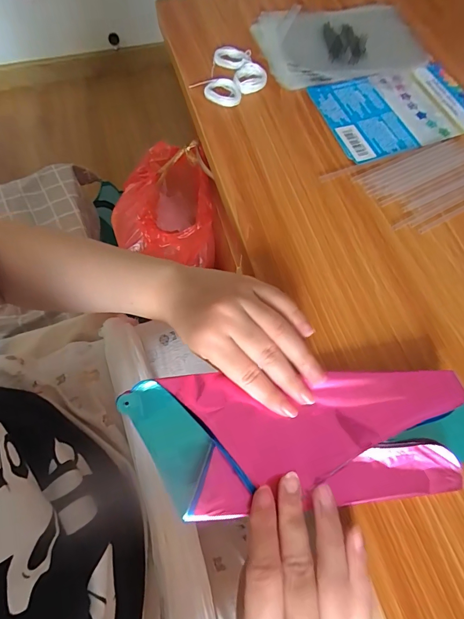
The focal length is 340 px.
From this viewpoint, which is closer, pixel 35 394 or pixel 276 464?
pixel 276 464

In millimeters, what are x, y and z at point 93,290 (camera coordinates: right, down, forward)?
(-128, -18, 311)

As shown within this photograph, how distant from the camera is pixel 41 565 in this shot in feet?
0.76

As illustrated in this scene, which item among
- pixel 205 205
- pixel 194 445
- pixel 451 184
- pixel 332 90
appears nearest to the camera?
pixel 194 445

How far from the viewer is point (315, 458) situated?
241mm

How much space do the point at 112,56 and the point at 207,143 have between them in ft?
5.07

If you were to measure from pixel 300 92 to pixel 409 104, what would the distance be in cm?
13.0

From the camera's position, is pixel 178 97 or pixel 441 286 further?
pixel 178 97

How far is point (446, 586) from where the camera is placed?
0.710 ft

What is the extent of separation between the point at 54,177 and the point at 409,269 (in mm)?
761

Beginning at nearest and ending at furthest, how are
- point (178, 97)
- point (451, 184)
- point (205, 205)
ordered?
1. point (451, 184)
2. point (205, 205)
3. point (178, 97)

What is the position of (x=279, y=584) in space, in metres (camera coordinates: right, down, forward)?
(0.026, 0.155, 0.189)

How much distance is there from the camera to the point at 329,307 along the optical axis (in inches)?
11.45

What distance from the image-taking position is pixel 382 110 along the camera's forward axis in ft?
1.29

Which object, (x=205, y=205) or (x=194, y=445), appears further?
(x=205, y=205)

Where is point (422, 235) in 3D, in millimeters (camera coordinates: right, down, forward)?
(182, -71, 323)

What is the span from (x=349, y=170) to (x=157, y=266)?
22.1cm

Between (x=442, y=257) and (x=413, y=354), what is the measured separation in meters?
0.10

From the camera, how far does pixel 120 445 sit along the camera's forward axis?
420 mm

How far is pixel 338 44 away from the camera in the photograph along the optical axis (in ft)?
1.42

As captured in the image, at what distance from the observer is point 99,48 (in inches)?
61.16

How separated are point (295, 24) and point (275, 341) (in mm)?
458

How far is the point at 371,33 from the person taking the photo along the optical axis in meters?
0.44
